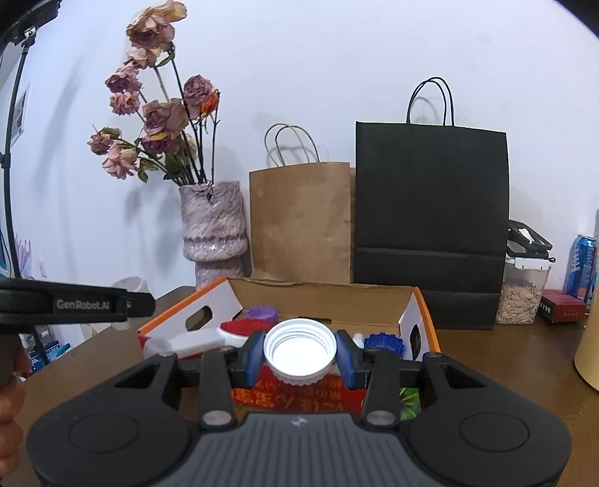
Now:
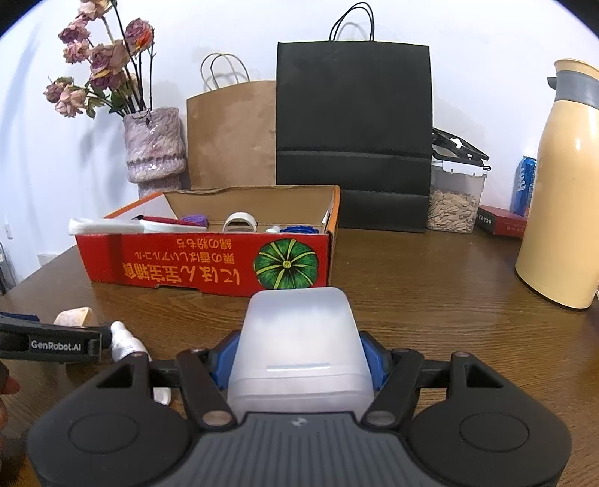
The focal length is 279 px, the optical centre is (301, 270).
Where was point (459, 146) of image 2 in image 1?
[530, 241]
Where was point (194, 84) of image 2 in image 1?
[256, 153]
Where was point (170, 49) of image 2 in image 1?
[231, 112]
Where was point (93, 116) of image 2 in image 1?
[145, 180]
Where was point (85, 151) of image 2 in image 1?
[132, 209]
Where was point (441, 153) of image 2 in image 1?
[513, 249]
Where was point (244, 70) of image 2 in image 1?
[313, 146]
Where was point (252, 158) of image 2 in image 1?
[324, 249]
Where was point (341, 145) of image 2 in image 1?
[421, 243]
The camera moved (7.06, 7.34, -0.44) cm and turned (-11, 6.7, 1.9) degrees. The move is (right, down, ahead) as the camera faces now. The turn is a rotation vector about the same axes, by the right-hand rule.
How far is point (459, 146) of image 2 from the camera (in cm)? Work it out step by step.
In image 1: (530, 241)
Lens distortion: too large to triangulate
Depth ≈ 36.3 cm
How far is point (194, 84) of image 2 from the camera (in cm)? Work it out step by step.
In image 1: (256, 153)
Lens distortion: too large to triangulate
Depth ≈ 47.7 cm
